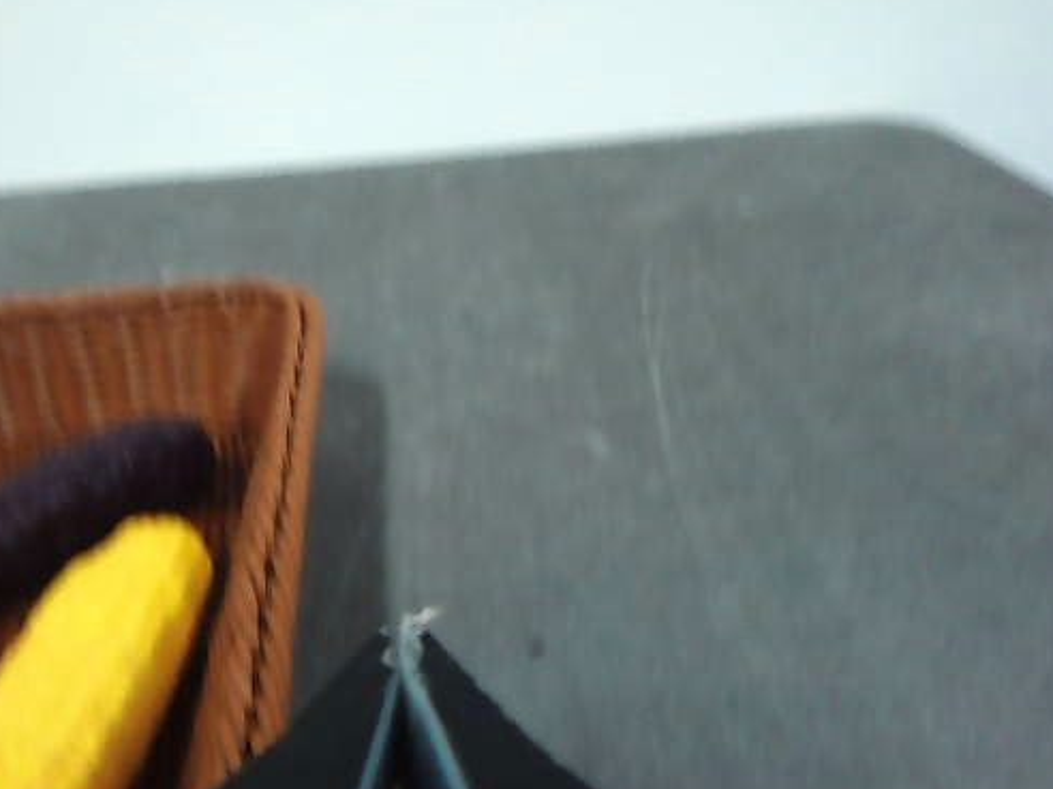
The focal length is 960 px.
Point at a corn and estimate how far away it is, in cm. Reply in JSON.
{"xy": [41, 755], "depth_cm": 21.8}
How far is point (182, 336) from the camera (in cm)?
40.2
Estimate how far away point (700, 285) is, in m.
0.51
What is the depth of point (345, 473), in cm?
39.5
